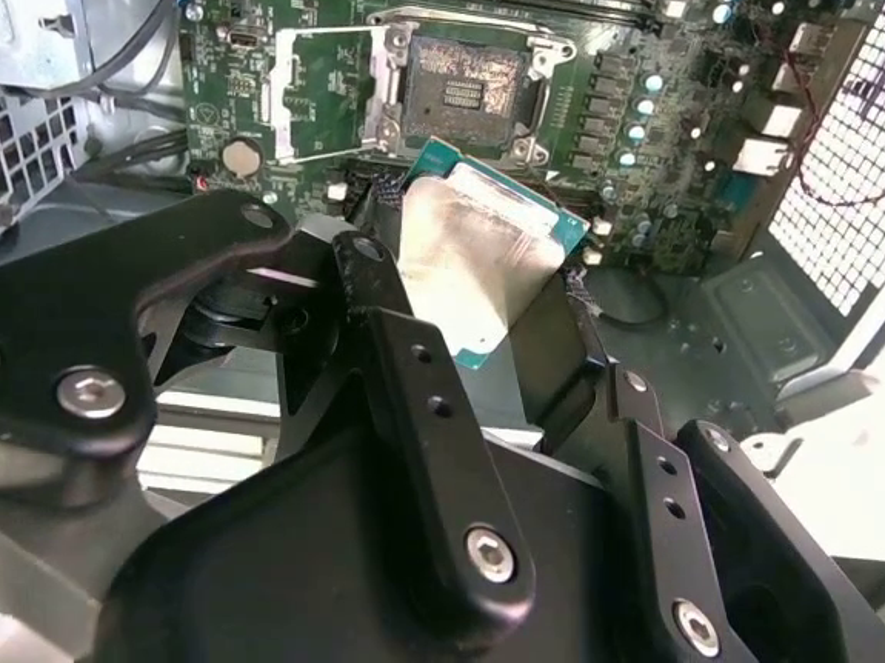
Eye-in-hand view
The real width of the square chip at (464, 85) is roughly 5.6 centimeters.
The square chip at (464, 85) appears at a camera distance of 30.6 centimeters.
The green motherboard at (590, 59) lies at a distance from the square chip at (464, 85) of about 6.3 centimeters.
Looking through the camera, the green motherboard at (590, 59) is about 30.0 centimeters away.
